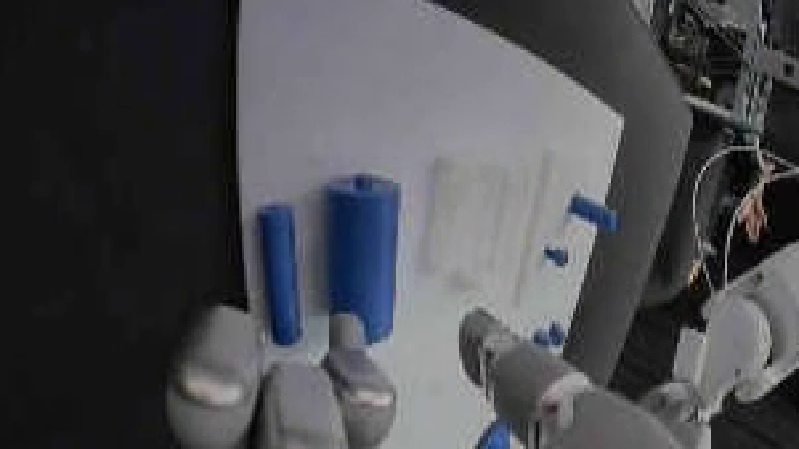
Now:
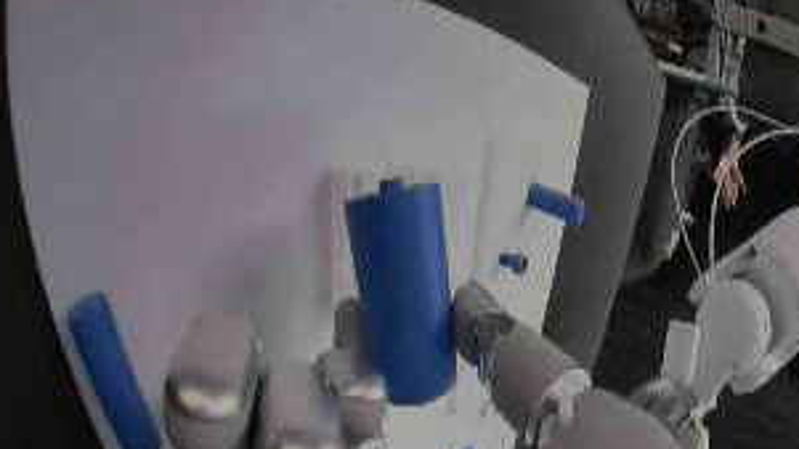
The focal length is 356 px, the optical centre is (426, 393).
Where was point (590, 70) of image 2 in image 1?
[620, 98]
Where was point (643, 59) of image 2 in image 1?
[670, 90]
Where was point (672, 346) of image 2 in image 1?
[683, 353]
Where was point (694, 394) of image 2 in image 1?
[700, 397]
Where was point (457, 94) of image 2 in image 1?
[526, 112]
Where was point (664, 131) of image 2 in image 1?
[690, 161]
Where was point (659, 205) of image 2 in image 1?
[682, 234]
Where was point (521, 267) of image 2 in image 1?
[563, 261]
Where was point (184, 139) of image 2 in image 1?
[346, 106]
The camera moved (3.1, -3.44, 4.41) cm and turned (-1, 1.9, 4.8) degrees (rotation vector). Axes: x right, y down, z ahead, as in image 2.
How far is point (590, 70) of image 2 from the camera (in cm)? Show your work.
Same point in image 1: (620, 98)
Lens distortion: too large to triangulate
Estimated depth ≈ 25.9 cm
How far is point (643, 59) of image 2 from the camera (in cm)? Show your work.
Same point in image 1: (670, 90)
Lens distortion: too large to triangulate
Estimated depth ≈ 34.8 cm
